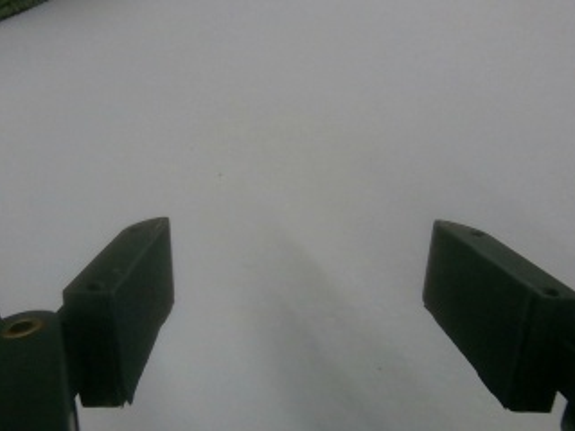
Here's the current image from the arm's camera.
**Question:** I need the actual distance from point x=18, y=180 to point x=444, y=47, not the on-screen one.
**Answer:** 27.9 cm.

**Question:** Measure point x=432, y=180 to point x=97, y=354, straight line.
**Answer:** 18.5 cm.

**Question:** How much distance separates the camera from point x=234, y=293?
**Answer:** 18.1 cm.

**Question:** Camera-to-point x=432, y=180 range?
**Answer:** 21.0 cm.

**Question:** What depth does the camera see point x=97, y=354 at?
**Answer:** 6.6 cm.

**Question:** Give me the direct distance from point x=520, y=94 to point x=8, y=94.
**Answer:** 32.8 cm.

